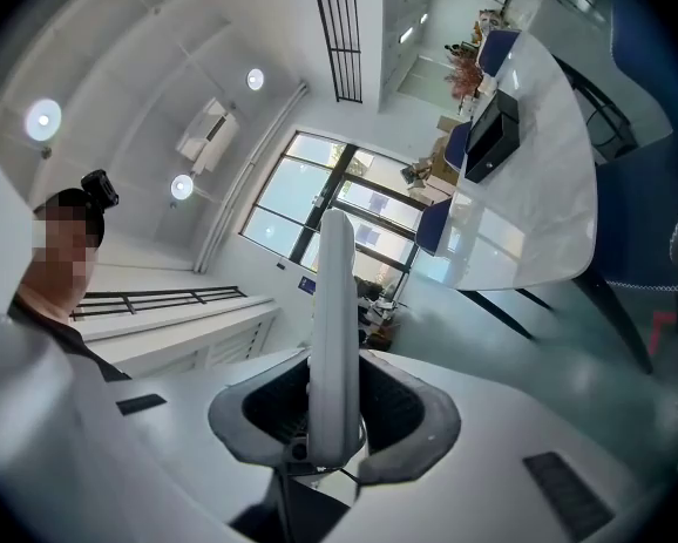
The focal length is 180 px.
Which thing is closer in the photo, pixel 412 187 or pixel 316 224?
pixel 412 187

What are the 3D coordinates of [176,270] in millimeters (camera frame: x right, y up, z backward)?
(-3858, -4, -3348)

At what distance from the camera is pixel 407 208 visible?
12.887ft

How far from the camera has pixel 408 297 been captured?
11.322 ft

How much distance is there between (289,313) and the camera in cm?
398.6

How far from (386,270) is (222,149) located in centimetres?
486.2

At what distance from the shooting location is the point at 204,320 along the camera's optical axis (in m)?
2.165

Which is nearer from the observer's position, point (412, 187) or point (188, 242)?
point (412, 187)

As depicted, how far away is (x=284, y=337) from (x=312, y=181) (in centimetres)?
392.1

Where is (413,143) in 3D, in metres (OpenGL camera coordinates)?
(1.821, 3.094, -3.551)

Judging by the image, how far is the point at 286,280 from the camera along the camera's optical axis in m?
4.002

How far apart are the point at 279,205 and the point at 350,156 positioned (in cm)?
222.5

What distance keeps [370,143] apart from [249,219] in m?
3.667

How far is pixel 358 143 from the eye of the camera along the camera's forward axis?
386.7cm

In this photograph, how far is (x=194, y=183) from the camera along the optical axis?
319.4 cm

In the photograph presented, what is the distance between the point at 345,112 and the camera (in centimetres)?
374.0

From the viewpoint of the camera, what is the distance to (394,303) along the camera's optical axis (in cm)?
342.3

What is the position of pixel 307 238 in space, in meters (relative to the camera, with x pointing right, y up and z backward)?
(-0.745, 0.787, -4.168)

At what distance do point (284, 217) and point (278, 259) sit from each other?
1.108 metres

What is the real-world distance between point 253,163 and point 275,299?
3.485 meters
